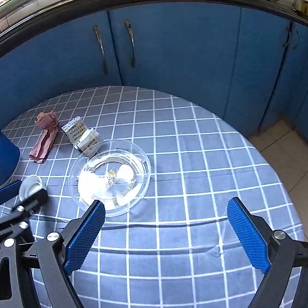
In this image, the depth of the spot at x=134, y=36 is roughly 309 mm.
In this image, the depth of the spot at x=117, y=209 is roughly 161 mm.
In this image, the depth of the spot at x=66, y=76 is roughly 309 mm.
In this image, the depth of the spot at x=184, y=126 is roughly 218 mm.
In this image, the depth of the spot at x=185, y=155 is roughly 192 mm.
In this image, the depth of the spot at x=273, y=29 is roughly 408 mm.
